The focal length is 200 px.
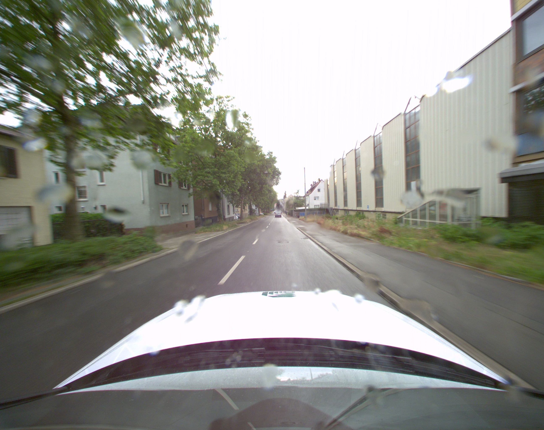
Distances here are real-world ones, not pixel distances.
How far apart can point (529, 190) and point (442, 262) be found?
835 cm

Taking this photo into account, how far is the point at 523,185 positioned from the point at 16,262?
17291mm

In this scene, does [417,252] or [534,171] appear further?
[534,171]

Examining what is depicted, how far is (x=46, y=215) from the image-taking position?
10501mm

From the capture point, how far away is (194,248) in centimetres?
973

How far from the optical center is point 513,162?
9.97 metres

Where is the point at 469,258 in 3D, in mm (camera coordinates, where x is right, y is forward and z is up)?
(4917, 5157, -1128)

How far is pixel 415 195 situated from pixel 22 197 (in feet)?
82.0

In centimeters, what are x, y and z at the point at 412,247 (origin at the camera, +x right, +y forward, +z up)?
(481, 718, -118)

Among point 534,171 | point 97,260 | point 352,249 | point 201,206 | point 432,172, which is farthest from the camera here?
point 201,206

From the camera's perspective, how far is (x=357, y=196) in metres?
30.1

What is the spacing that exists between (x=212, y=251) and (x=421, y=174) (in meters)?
16.8

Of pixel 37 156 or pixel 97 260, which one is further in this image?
pixel 37 156

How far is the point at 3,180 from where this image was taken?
8925 millimetres

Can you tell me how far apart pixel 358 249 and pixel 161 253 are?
7.67m

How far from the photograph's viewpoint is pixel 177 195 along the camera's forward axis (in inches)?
928

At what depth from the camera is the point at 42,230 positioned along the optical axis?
10313 mm

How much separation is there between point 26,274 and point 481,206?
18538mm

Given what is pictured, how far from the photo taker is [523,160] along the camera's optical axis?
9638 mm

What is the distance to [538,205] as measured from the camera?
8685 millimetres

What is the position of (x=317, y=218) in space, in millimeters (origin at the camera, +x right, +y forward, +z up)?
(5707, 28249, -670)

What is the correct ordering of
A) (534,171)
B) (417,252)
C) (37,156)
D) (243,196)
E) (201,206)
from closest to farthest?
1. (417,252)
2. (534,171)
3. (37,156)
4. (201,206)
5. (243,196)
